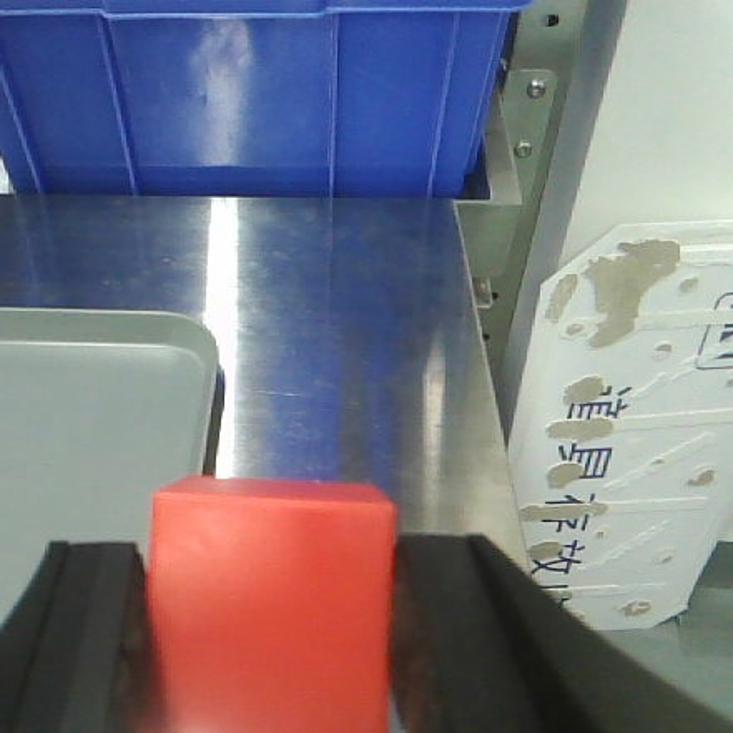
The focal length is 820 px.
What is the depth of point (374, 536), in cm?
10.5
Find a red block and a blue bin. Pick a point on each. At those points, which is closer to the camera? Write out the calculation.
Red block: pixel (268, 572), depth: about 10.5 cm
Blue bin: pixel (245, 98), depth: about 51.8 cm
Depths: 10.5 < 51.8
Answer: red block
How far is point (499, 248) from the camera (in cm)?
58.7
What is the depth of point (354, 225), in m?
0.531
